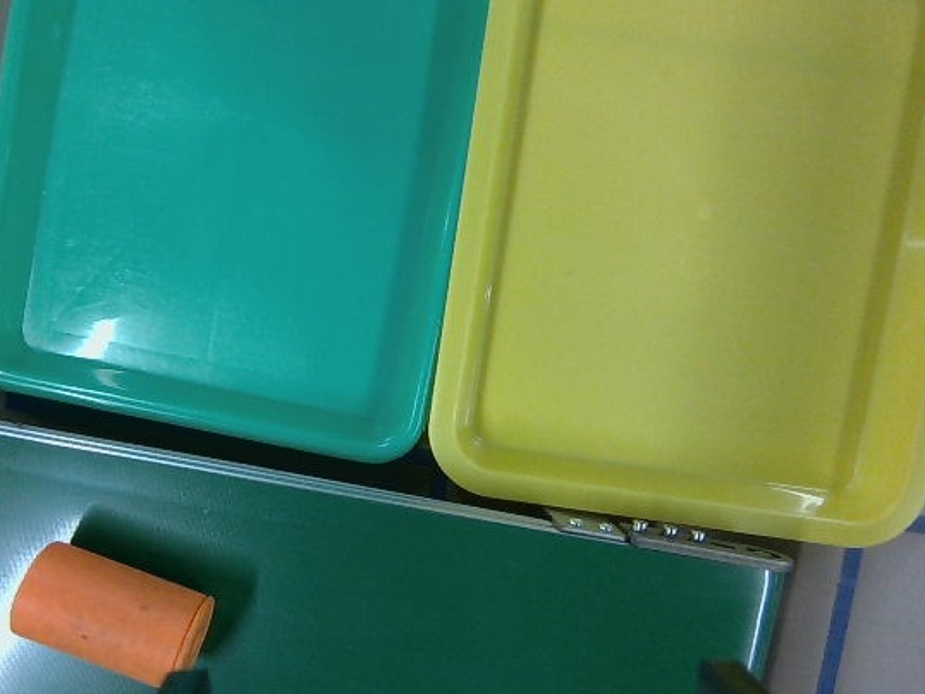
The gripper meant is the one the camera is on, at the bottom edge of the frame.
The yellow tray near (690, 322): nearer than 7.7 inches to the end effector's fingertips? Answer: No.
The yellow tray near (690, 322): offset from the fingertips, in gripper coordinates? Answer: 5.9 inches to the right / 2.6 inches up / 11.2 inches forward.
